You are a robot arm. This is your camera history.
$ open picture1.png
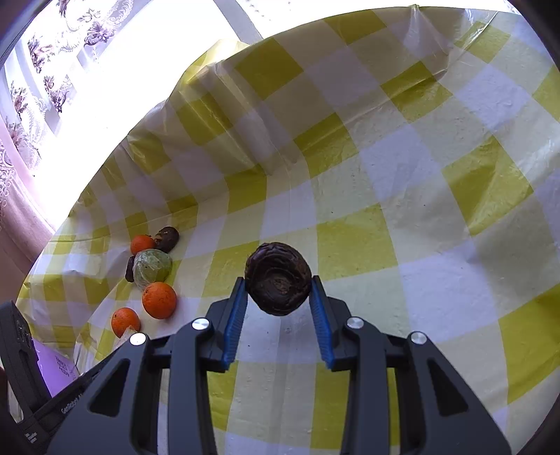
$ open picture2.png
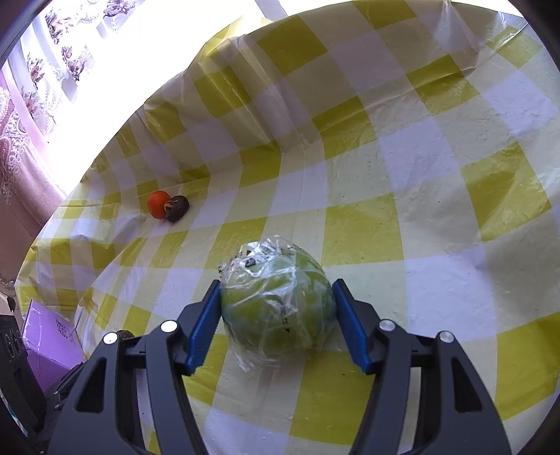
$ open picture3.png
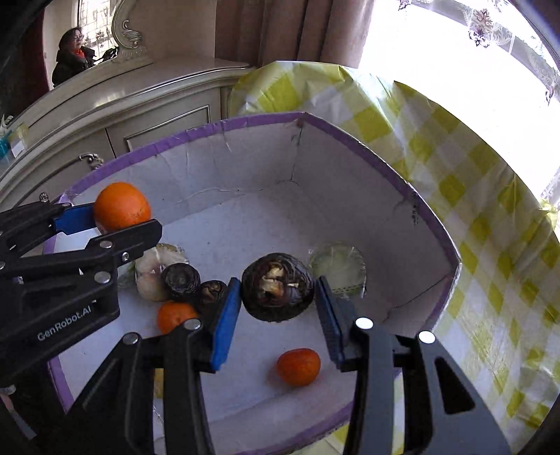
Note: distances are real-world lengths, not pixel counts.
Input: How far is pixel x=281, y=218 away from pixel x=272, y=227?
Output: 0.8 inches
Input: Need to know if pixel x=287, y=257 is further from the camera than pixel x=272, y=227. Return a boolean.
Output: false
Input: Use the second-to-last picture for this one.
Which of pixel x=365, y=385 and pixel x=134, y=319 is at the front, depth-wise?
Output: pixel x=365, y=385
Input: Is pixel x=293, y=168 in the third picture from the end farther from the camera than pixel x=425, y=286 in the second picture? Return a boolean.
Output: true
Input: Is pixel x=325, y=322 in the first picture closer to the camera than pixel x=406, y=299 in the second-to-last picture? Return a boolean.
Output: true
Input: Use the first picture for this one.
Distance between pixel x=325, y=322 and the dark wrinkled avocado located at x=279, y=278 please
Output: 1.6 inches
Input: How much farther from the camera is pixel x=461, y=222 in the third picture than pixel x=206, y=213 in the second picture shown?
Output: 3.1 inches
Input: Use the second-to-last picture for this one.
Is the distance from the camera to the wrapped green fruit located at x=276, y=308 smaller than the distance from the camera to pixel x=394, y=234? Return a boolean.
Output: true
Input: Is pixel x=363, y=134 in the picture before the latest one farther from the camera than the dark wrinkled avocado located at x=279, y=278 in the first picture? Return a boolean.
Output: true
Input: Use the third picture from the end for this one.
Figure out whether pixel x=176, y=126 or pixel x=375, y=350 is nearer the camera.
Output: pixel x=375, y=350
